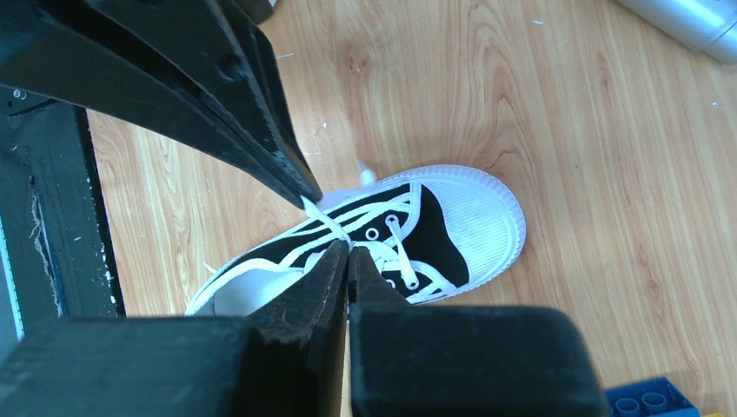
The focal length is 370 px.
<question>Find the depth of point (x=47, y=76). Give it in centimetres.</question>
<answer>Estimated at 9 centimetres.</answer>
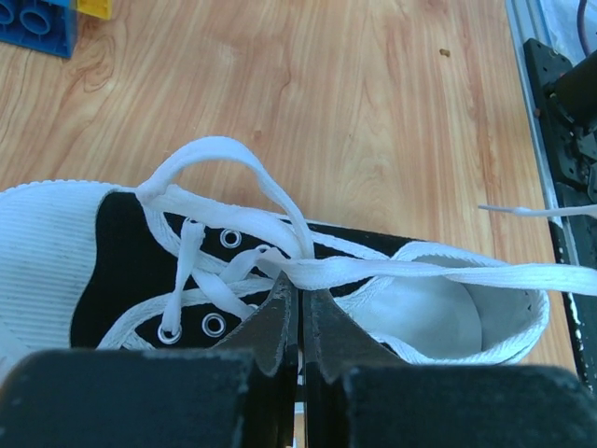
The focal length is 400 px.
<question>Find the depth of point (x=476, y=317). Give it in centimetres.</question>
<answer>Estimated at 19 centimetres.</answer>
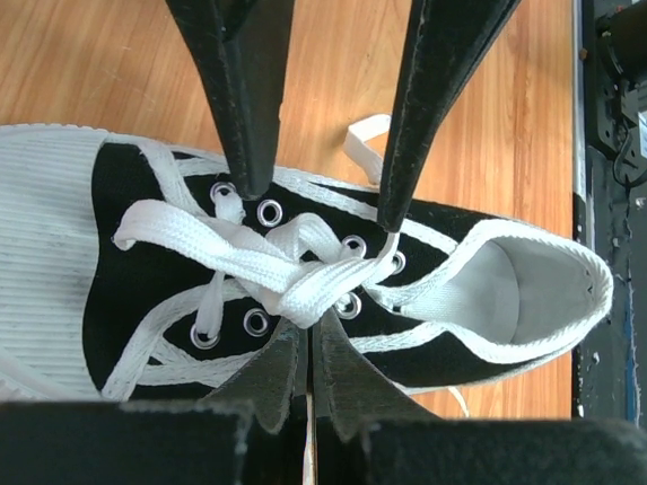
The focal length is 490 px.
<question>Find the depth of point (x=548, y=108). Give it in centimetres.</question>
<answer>Estimated at 37 centimetres.</answer>
